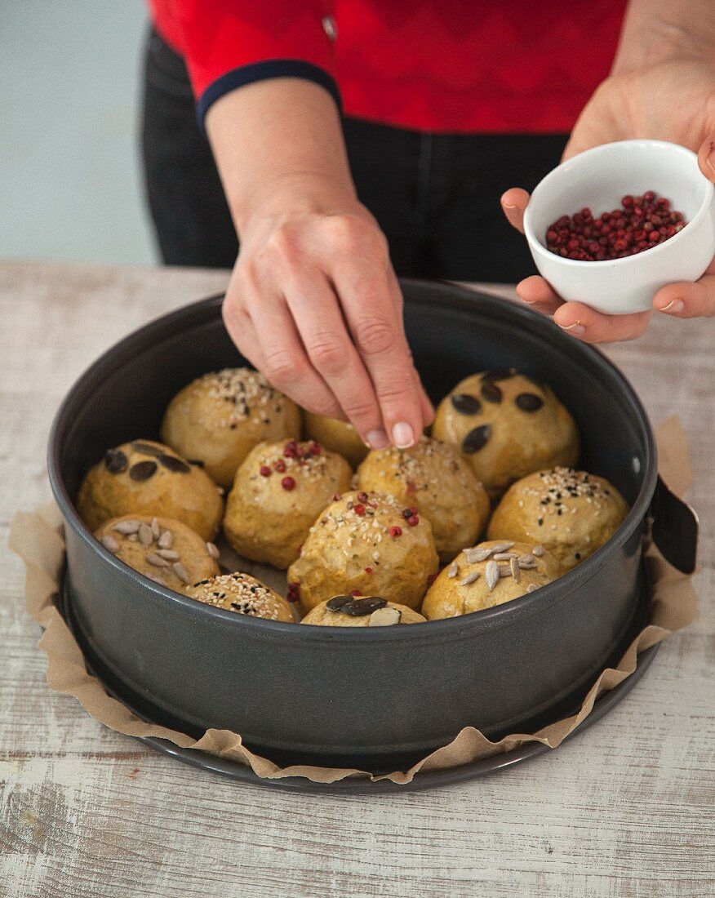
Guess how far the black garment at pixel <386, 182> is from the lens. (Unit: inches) approx. 34.2 inches
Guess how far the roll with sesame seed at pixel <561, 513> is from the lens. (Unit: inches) approx. 26.8 inches
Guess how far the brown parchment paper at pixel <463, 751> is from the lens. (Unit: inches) approx. 24.6 inches
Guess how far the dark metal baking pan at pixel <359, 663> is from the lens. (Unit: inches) approx. 23.5 inches
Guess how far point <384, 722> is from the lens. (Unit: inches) approx. 24.4 inches
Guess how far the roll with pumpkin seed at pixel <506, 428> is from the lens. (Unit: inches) approx. 28.7 inches
